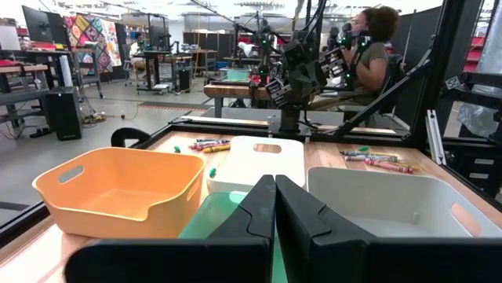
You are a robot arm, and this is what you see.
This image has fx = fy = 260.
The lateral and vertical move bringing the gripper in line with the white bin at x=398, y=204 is 0.22 m right and 0.17 m down.
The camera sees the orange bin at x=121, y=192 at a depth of 0.45 m.
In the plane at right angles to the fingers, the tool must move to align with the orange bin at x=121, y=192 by 0.24 m left and 0.18 m down.
